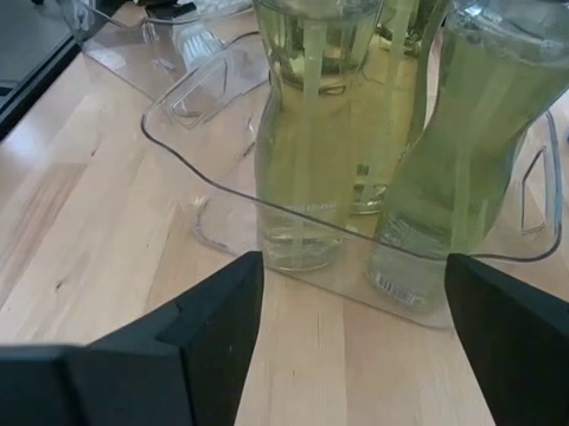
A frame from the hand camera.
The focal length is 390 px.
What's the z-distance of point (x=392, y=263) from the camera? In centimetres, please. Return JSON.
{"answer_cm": 23.3}
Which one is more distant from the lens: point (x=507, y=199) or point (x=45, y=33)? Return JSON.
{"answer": "point (x=45, y=33)"}
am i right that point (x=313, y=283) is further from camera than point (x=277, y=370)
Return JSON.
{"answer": true}
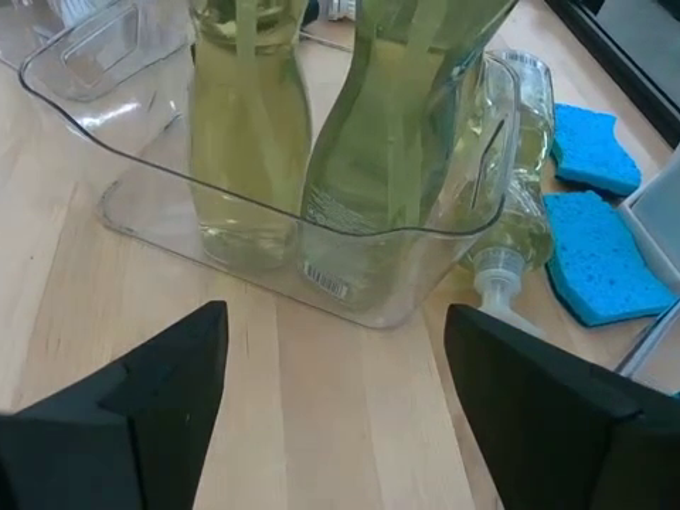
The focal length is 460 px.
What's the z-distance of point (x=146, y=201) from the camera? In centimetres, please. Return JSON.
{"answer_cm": 31.3}
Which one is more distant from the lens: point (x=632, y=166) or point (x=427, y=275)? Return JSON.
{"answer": "point (x=632, y=166)"}
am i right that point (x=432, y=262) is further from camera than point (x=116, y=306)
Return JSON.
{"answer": false}
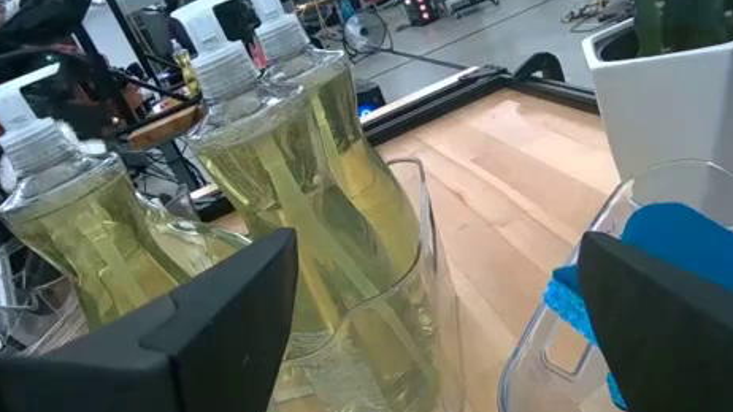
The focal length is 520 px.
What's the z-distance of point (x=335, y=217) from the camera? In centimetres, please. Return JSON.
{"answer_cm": 25.9}
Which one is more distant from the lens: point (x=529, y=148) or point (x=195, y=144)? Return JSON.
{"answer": "point (x=529, y=148)"}
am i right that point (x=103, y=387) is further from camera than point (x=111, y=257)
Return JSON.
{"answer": false}
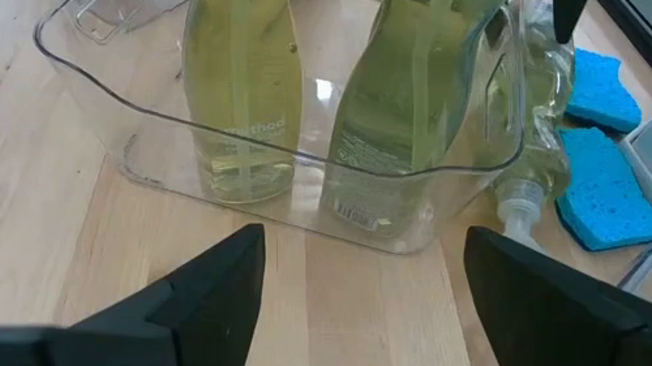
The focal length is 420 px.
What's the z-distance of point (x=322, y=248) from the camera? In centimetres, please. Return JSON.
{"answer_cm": 27.4}
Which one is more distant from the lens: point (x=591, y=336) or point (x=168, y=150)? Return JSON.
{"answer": "point (x=168, y=150)"}
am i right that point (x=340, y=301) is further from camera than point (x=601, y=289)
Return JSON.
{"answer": true}
